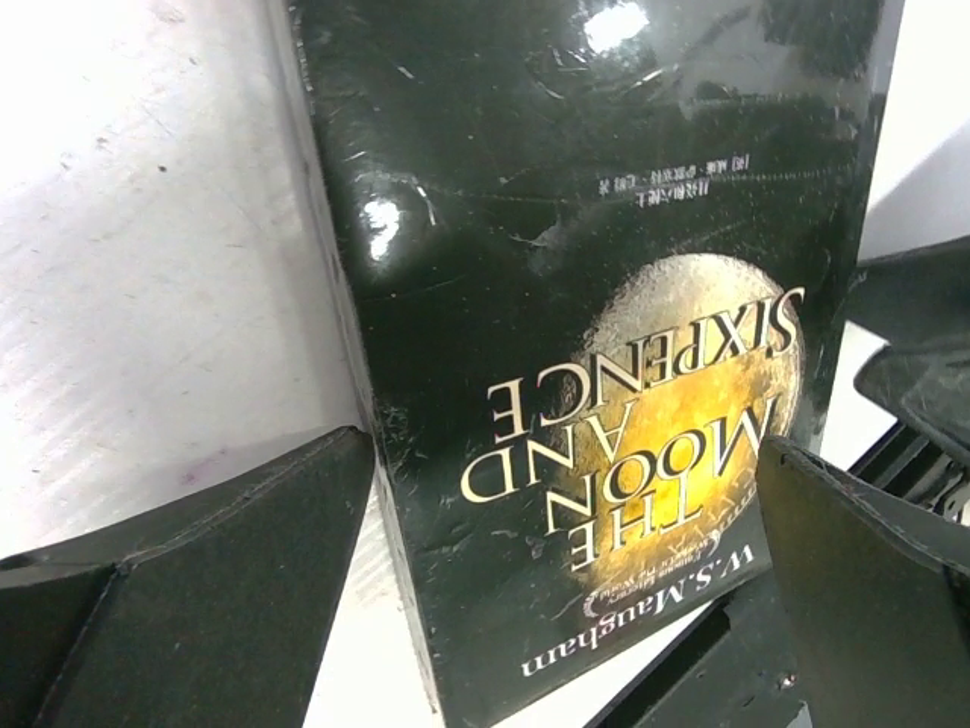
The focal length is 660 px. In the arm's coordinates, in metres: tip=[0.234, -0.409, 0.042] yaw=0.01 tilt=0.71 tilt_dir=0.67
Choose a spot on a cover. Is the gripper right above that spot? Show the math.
Cover: at (590, 160)
Spot straight below the gripper: (540, 427)
Gap right in the image ≈ 0.015 m
Gap up in the image ≈ 0.060 m
Image right, in the arm's axes = (cos(yaw), sin(yaw)) = (cos(0.01), sin(0.01)) = (1.000, 0.010)
Image up, in the arm's axes = (-sin(yaw), cos(yaw)) = (-0.010, 1.000)
Move = gap right × image right + gap up × image up = 0.015 × (1.000, 0.010) + 0.060 × (-0.010, 1.000) = (0.014, 0.060) m
Goal = tip + move = (0.234, -0.409) + (0.014, 0.060) = (0.248, -0.349) m
Length of the move = √(0.014² + 0.060²) = 0.062 m
Lined up (within 0.02 m)? 0.062 ≥ 0.02, so no
